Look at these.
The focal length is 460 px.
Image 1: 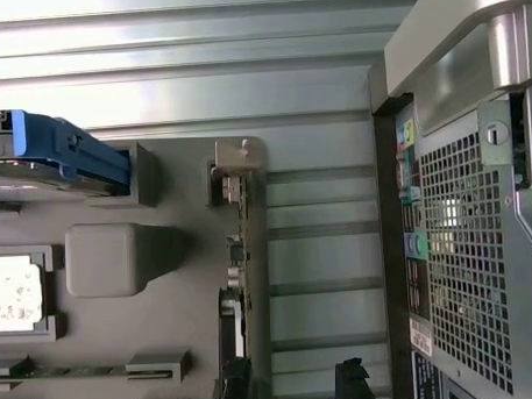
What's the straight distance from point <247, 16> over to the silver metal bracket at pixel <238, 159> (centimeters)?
17.4
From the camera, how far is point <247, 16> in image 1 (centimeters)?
33.4
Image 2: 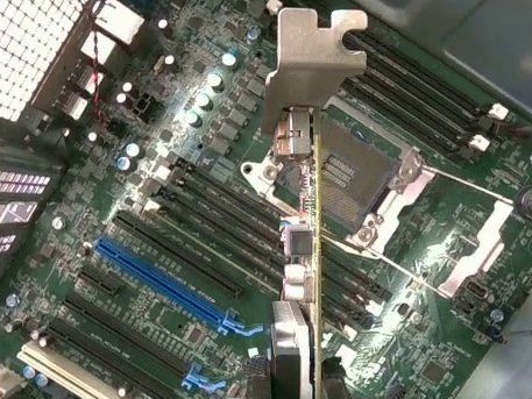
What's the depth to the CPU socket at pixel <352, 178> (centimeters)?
28.3
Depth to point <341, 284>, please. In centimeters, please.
27.9
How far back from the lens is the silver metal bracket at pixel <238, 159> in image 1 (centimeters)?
20.0
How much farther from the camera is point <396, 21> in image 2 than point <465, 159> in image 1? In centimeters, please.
6.9
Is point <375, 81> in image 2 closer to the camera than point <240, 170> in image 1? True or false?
False.
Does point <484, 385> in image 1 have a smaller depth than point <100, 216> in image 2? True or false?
True.
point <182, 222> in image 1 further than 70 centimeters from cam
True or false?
False.
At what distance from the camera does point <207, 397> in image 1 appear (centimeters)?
31.1
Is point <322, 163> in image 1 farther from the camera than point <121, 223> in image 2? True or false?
True.
